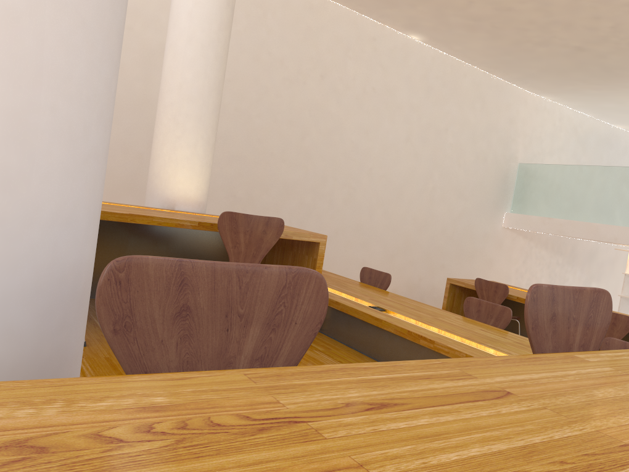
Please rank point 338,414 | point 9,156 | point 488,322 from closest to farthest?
point 338,414 < point 9,156 < point 488,322

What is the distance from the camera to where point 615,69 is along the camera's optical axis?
21.9 feet

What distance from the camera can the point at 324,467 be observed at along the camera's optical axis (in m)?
0.42

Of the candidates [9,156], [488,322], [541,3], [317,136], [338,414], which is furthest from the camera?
[317,136]

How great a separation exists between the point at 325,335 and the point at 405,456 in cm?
293

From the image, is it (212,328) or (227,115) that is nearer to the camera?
(212,328)

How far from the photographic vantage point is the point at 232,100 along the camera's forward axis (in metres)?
5.64

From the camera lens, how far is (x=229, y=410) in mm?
507

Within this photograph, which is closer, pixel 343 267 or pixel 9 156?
pixel 9 156

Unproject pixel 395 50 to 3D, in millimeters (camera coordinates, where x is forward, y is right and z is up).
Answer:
(6728, 998, 2276)

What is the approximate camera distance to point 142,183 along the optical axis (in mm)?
5255

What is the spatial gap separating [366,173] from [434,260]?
1735 mm

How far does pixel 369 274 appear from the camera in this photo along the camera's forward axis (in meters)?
4.63

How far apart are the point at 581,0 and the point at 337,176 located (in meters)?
3.03

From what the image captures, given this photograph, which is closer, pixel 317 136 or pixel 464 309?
pixel 464 309

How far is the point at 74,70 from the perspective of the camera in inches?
32.6

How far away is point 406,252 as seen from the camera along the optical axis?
7.29 meters

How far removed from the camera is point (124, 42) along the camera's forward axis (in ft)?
16.4

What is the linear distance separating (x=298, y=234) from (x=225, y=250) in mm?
770

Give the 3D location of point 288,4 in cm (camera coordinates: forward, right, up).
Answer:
(585, -27, 248)

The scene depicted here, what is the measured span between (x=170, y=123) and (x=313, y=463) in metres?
3.48

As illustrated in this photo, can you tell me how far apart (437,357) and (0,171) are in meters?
2.25

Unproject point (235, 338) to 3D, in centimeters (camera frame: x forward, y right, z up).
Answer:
(88, -13, -16)
